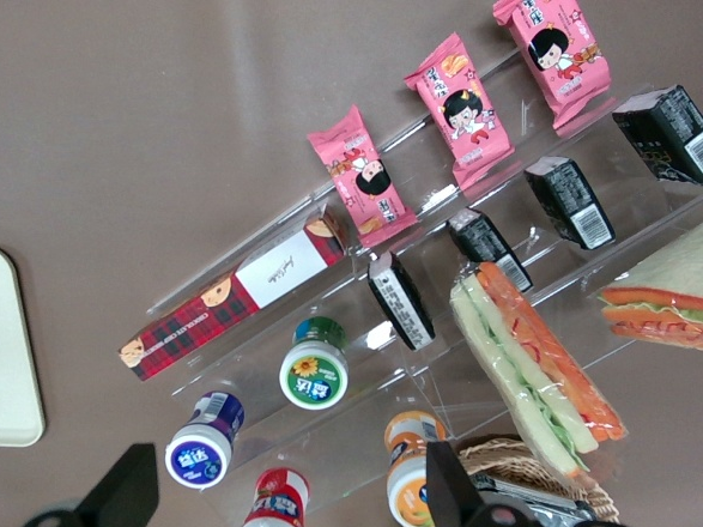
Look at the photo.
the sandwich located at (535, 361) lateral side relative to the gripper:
Right.
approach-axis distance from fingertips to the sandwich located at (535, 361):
15.7 centimetres.
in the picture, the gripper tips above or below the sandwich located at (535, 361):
Below.
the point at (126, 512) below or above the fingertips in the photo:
Below.
